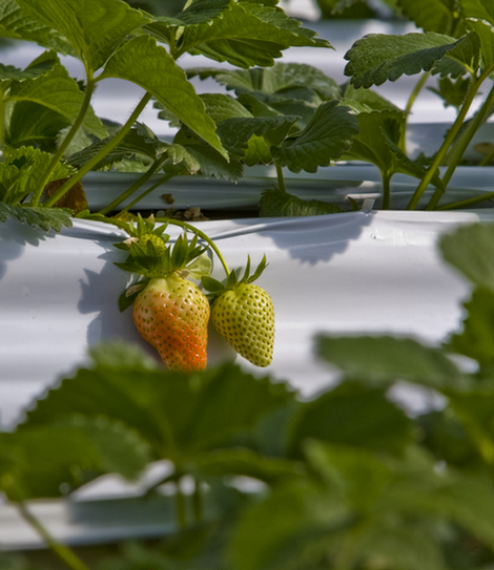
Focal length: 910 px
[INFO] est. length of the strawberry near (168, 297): 6.2 cm
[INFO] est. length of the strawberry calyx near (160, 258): 3.9 cm
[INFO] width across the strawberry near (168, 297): 3.4 cm
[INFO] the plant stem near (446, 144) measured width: 0.4 cm
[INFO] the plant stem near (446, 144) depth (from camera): 46.4 cm
